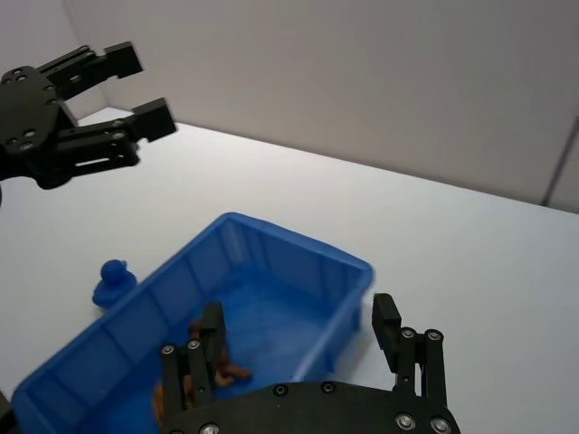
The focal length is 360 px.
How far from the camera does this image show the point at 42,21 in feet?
2.443

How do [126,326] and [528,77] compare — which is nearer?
[126,326]

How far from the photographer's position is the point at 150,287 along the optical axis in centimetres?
32.3

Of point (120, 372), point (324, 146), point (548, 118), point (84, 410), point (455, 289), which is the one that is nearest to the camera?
point (84, 410)

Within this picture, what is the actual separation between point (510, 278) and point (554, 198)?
5.67 inches

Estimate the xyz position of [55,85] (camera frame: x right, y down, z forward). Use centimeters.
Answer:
(-14.4, -8.2, 22.0)

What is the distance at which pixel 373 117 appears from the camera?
0.507 meters

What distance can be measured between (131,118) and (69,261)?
37.0 cm

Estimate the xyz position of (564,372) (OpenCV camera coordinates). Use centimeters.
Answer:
(22.5, 12.6, 28.7)

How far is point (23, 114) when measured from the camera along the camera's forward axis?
0.184 meters

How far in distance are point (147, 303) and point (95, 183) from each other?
0.376 metres

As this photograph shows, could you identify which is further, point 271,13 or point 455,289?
point 271,13

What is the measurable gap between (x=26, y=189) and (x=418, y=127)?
0.660 metres

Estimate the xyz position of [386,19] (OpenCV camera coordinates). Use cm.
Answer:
(11.8, -23.6, 42.0)

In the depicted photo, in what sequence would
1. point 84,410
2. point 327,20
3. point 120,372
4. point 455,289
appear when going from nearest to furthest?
1. point 84,410
2. point 120,372
3. point 455,289
4. point 327,20

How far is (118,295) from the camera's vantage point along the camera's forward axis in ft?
1.268

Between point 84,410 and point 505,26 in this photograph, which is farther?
point 505,26

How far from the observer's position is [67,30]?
2.583 ft

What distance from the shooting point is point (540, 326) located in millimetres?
318

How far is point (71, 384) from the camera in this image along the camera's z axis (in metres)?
0.283

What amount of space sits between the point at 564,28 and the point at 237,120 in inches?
19.34

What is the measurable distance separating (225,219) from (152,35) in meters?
0.489

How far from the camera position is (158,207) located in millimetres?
537
